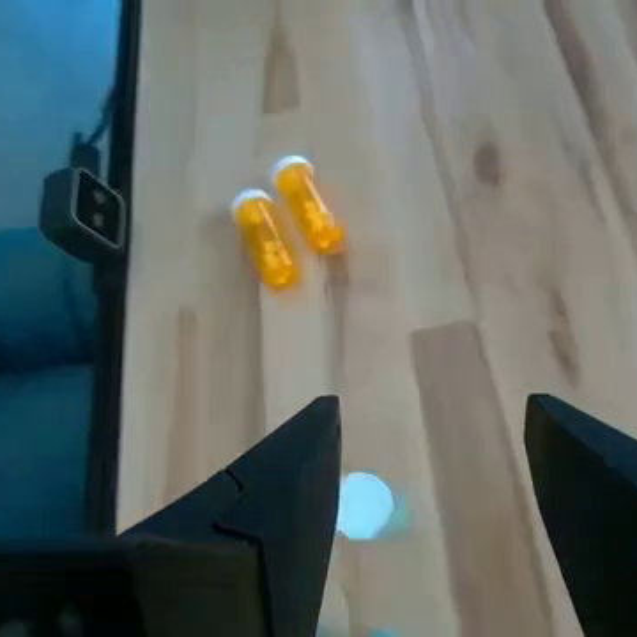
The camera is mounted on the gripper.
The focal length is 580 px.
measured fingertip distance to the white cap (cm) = 21
